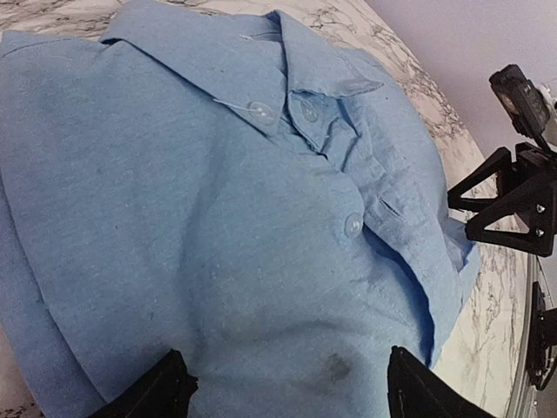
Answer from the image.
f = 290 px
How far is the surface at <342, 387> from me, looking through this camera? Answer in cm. About 10.4cm.
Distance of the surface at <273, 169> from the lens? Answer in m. It's 0.121m away.
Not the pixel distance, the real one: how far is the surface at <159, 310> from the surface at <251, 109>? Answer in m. Around 0.090m, point to point.
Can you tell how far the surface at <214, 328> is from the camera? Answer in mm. Estimated at 101mm.
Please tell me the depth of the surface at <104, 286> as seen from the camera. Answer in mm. Approximately 85mm.
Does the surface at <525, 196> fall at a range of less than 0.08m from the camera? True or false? False
